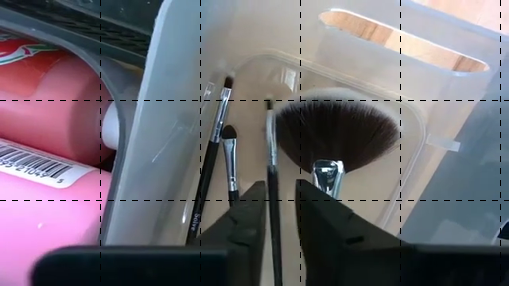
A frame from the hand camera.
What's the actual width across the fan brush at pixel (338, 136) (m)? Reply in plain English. 0.033 m
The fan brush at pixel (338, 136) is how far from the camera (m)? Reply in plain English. The fan brush at pixel (338, 136) sits about 0.131 m away.
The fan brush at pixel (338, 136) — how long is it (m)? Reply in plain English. 0.064 m.
